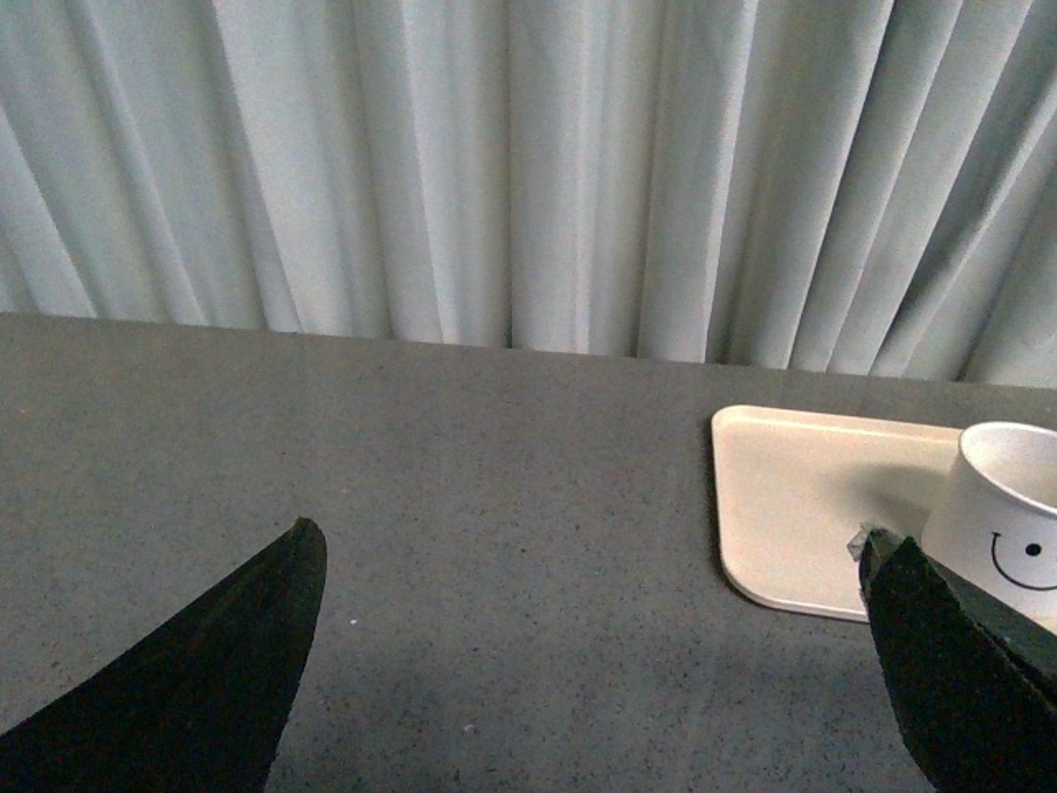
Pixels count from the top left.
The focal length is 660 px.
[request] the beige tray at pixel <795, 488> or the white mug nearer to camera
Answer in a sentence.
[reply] Out of the beige tray at pixel <795, 488> and the white mug, closest to the camera is the white mug.
